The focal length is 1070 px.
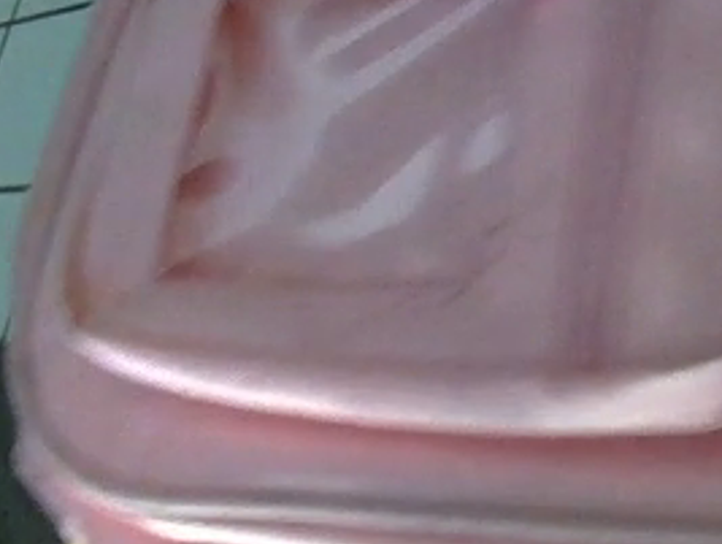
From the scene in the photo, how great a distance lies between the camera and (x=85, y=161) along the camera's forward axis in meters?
0.245

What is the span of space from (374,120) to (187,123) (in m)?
0.046

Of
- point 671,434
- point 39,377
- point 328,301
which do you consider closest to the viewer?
point 671,434

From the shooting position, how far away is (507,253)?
0.178 meters

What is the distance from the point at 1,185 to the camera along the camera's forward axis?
56.1 cm

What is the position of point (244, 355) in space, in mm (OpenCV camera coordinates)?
(-21, 16, 199)

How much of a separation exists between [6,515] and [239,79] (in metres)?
0.111

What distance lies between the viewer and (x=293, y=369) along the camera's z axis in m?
0.192

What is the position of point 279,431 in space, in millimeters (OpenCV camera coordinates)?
(-15, 29, 196)

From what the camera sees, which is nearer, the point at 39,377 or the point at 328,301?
the point at 328,301

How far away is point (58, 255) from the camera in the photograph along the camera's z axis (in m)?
0.240

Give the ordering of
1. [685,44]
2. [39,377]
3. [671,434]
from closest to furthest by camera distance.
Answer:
1. [671,434]
2. [685,44]
3. [39,377]

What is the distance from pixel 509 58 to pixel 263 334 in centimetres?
6.7

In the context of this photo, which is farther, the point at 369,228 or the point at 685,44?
the point at 369,228

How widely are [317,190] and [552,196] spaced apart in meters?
0.054

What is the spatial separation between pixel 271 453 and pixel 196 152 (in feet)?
0.240

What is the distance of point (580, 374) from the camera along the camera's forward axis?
16.0 centimetres

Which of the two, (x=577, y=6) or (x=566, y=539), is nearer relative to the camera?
(x=566, y=539)

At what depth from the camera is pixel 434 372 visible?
0.579 feet

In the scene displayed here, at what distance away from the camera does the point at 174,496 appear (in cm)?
20.5

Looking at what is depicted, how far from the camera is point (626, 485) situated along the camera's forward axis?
5.87 inches

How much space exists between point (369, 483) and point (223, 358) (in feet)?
0.129

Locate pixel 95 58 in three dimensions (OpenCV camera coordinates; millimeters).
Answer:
(-64, -51, 273)
